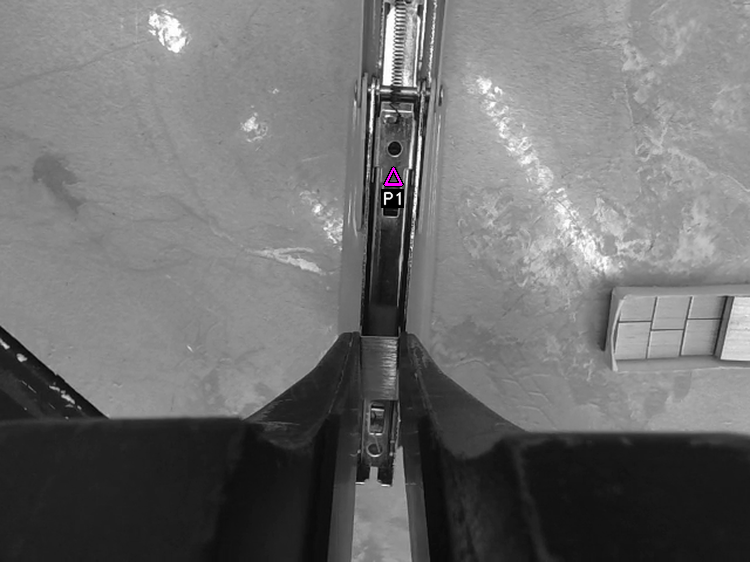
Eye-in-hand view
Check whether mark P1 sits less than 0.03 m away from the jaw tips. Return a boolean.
False

